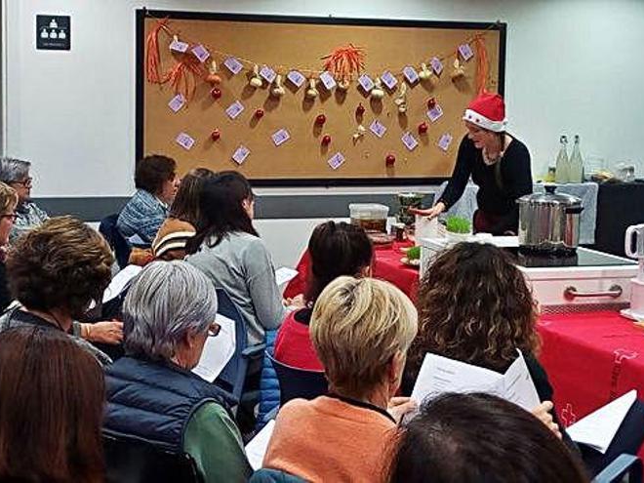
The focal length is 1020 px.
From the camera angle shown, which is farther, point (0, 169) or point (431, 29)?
point (431, 29)

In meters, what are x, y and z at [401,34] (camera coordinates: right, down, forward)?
(0.48, -1.25, 6.17)

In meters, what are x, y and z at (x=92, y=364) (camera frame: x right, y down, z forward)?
(-0.35, 0.18, 1.52)

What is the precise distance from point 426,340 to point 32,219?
2.72 meters

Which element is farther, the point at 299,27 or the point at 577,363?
the point at 299,27

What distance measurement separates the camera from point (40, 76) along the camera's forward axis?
558 centimetres

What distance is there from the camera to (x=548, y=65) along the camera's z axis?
6526mm

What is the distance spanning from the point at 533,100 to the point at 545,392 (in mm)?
4408

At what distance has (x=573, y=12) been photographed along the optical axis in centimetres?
656

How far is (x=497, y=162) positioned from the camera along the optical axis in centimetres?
483

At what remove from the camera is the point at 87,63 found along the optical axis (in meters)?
5.66

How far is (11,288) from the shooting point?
263cm

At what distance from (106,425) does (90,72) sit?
158 inches

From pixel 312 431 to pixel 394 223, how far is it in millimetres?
3479

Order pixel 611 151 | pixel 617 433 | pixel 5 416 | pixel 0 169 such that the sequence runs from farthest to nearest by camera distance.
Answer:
pixel 611 151, pixel 0 169, pixel 617 433, pixel 5 416

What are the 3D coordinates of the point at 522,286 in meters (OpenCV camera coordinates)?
(0.48, 0.11, 2.46)

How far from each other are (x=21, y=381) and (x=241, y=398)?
2.11m

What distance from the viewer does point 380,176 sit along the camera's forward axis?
625 centimetres

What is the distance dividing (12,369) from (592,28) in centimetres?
583

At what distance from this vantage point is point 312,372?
8.78ft

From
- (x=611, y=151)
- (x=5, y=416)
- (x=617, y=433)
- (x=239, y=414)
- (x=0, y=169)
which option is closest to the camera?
(x=5, y=416)

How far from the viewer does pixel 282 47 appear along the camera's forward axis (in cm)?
594

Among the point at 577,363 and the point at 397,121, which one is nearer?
the point at 577,363
